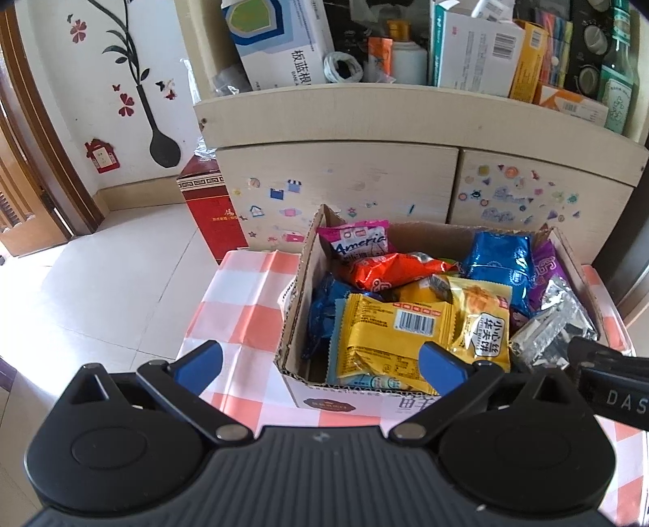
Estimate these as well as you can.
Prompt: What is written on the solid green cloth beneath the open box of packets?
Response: The cloth is checked pink and white, not solid green.

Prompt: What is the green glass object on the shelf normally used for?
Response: Holding a drink

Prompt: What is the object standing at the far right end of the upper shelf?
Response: It is a green glass bottle with a label.

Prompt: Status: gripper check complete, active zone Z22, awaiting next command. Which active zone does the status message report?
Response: The status message reports Z22 as the active zone.

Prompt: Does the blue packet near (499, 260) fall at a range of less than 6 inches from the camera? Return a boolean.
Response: false

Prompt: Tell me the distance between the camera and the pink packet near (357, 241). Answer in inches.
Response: It's about 11.9 inches away.

